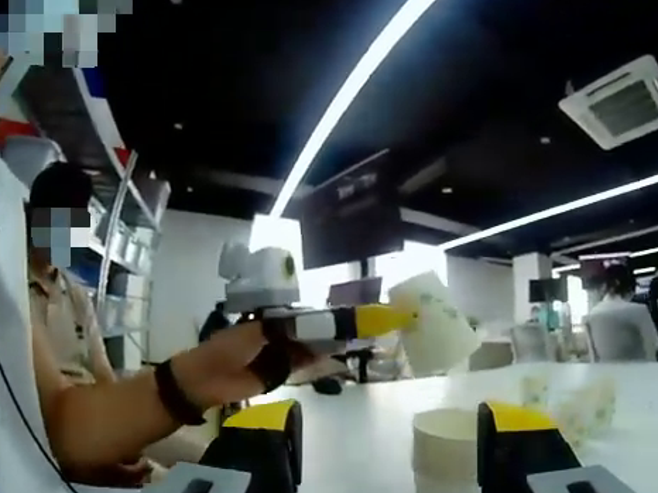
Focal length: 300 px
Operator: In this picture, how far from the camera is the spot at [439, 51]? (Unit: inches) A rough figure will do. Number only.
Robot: 75
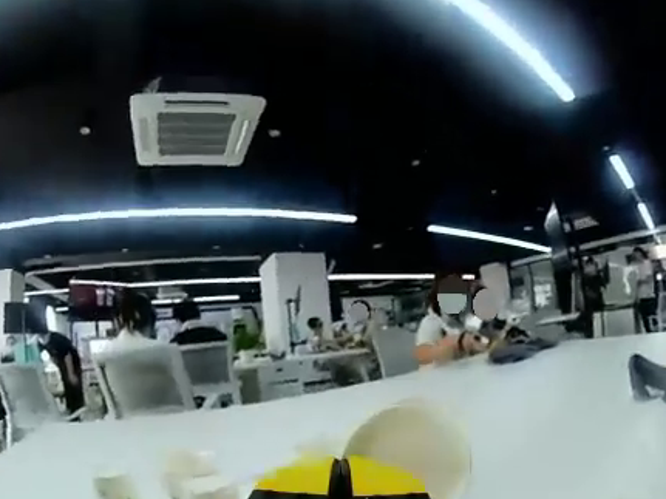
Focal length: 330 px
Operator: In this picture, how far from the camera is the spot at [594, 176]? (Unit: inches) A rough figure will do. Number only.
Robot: 128
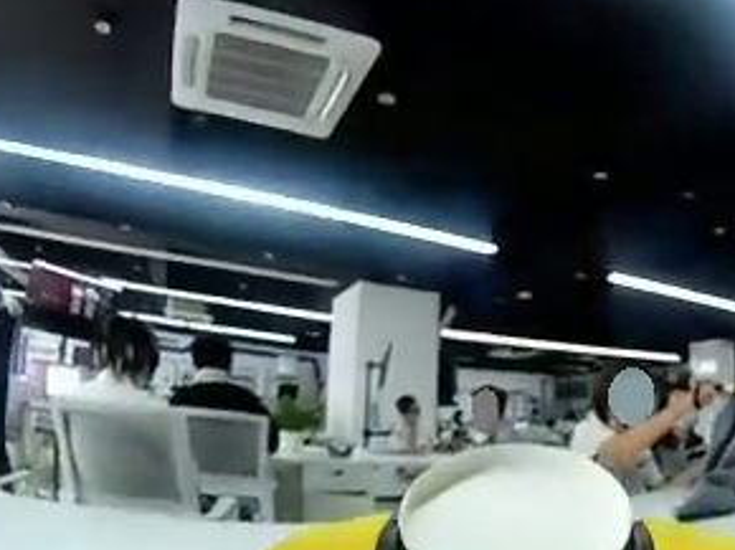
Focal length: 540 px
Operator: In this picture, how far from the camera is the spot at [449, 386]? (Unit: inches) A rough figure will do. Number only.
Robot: 200
